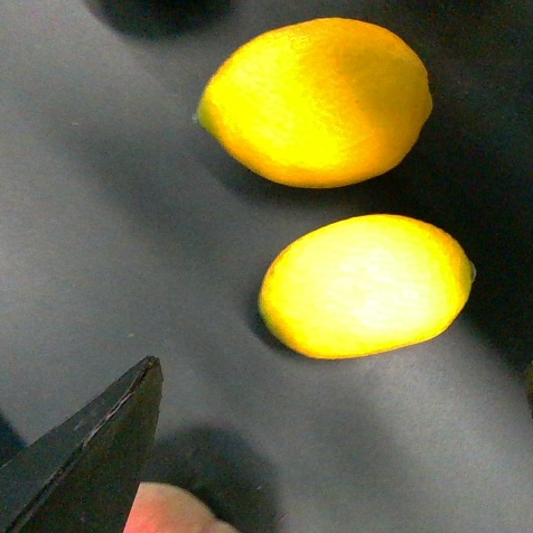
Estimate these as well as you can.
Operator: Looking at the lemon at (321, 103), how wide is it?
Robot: 72 millimetres
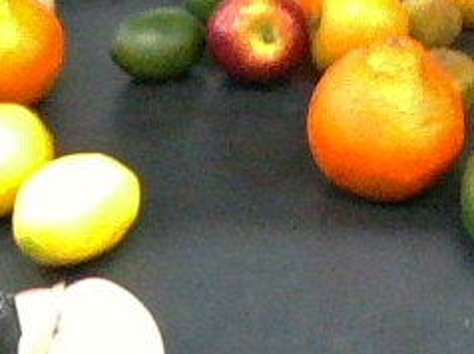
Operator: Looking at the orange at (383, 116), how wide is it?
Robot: 105 millimetres
